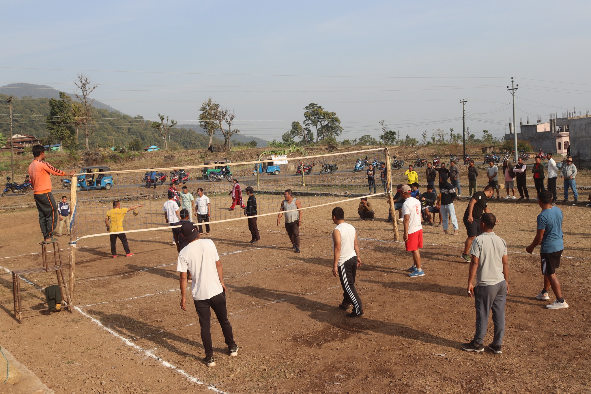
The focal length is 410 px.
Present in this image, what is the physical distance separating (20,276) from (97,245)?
3826mm

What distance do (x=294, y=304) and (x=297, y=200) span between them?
4395 mm

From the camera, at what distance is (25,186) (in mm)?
33062

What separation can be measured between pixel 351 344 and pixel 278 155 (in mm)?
35636

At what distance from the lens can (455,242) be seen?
1110 centimetres

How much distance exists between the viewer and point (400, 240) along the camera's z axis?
38.4ft

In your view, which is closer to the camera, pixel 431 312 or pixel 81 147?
pixel 431 312

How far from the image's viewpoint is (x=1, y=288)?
360 inches

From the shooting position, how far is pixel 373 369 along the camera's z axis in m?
5.00

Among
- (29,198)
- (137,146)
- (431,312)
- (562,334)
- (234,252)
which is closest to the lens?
(562,334)

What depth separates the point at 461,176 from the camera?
32.0 meters

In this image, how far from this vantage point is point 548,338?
547cm

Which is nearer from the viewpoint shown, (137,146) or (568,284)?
(568,284)

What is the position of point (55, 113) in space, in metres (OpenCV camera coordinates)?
(-34.50, -12.00, 58.97)

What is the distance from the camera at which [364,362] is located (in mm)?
5184

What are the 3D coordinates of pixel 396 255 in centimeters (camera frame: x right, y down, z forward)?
(254, 146, 1025)

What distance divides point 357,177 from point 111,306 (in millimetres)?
27363

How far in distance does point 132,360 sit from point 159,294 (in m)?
2.90

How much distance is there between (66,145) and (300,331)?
60.4 m

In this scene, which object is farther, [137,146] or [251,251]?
[137,146]

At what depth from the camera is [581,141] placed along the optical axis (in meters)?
31.8

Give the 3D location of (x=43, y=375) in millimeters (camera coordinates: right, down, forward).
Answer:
(-3194, 2264, 5191)

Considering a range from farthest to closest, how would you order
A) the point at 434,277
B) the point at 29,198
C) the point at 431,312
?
the point at 29,198
the point at 434,277
the point at 431,312
